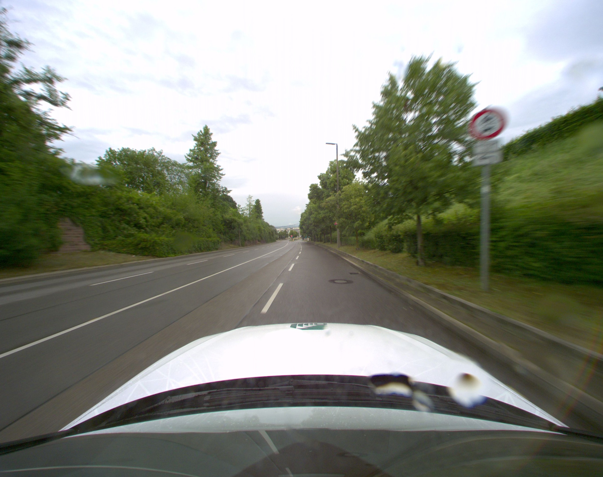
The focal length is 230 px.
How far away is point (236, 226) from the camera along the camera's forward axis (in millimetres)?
39069

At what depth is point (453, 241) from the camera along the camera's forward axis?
691cm

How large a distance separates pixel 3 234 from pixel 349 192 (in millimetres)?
17598

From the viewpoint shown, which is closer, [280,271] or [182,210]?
[280,271]

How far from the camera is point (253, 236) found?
50253mm

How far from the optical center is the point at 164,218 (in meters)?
19.8

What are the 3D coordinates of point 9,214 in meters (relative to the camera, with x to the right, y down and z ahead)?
(-12.98, -0.97, 9.88)

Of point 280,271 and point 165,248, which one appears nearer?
point 280,271

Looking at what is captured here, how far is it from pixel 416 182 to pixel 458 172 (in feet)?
3.14

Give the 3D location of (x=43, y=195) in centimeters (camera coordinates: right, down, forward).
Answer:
(-1345, -209, 1159)

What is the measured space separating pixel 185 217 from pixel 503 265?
23.9m

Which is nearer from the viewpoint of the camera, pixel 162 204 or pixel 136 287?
pixel 136 287

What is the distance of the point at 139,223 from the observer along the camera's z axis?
17019 mm

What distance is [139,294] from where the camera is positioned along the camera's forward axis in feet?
20.7

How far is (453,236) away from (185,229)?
22882 millimetres

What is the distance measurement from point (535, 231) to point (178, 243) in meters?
21.8

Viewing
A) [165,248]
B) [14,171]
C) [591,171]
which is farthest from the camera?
[165,248]

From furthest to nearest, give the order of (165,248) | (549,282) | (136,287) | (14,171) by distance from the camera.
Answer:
(165,248) > (14,171) > (136,287) > (549,282)

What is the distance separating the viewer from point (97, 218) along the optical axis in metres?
15.2

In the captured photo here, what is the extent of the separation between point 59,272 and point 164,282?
5.79 meters

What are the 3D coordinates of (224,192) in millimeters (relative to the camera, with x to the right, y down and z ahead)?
(-11991, -6486, 33277)

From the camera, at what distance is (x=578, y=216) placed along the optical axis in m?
3.52

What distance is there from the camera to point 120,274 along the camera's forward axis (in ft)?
31.8
